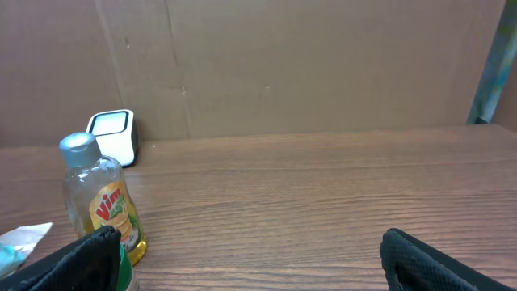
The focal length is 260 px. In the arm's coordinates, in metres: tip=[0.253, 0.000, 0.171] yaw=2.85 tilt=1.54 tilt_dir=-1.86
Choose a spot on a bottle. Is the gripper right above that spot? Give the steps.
Bottle: at (98, 199)
Going straight down, the gripper lands: below the picture
Gap right in the picture ≈ -0.165 m
Gap up in the picture ≈ 0.140 m
Picture right, in the arm's axes = (cos(yaw), sin(yaw)) = (cos(2.85), sin(2.85)) = (-0.958, 0.287)
Picture up, in the arm's axes = (-sin(yaw), cos(yaw)) = (-0.287, -0.958)
Move = gap right * picture right + gap up * picture up = -0.165 * (-0.958, 0.287) + 0.140 * (-0.287, -0.958) = (0.118, -0.181) m
Target = tip + move = (0.253, 0.000) + (0.118, -0.181) = (0.371, -0.181) m
Distance to move = sqrt(0.118^2 + (-0.181)^2) = 0.216 m
Lined up (within 0.02 m)? 0.216 >= 0.02, so no
